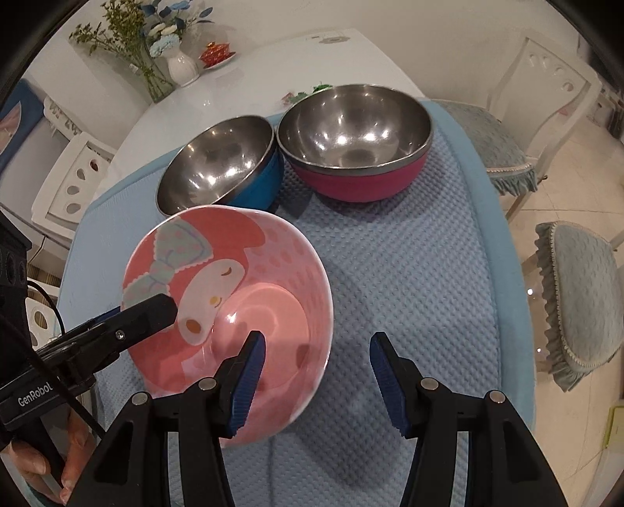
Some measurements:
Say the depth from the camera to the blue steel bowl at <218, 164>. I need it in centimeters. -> The depth is 20 centimeters.
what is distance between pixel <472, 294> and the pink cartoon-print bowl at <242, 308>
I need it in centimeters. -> Roughly 17 centimeters.
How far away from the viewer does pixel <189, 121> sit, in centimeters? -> About 36 centimeters.
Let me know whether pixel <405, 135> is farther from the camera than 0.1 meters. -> Yep.
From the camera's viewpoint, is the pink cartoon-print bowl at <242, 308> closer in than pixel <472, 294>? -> Nope.
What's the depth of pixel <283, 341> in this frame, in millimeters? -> Somewhere near 161 millimeters.
